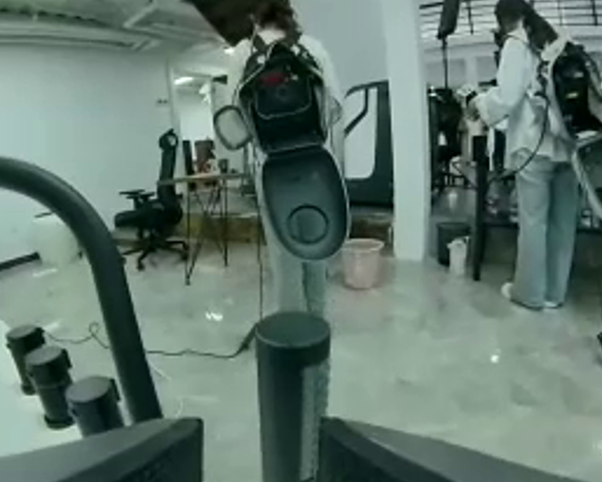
Prompt: Camera-to-point 181,305 range? I need it in m. No need to be exact. Just the number.
Response: 2.1

Prompt: Looking at this photo, is point 488,396 or point 115,87 farther from where the picture was taken?
Response: point 115,87

Prompt: Looking at this photo, is point 277,277 farther from the camera than point 1,228? Reply YES or NO.
Response: NO

Prompt: Which one is more distant from the lens: point 394,293 or point 387,108?
Response: point 387,108

